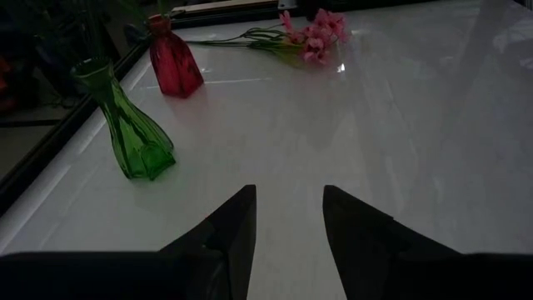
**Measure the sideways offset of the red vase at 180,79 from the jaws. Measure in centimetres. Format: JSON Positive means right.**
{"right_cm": -14.2}

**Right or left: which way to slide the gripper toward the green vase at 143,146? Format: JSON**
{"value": "left"}

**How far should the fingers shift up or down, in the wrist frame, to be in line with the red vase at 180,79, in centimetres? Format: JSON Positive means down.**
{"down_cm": -2.1}

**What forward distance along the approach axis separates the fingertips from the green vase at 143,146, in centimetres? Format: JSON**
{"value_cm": 17.7}

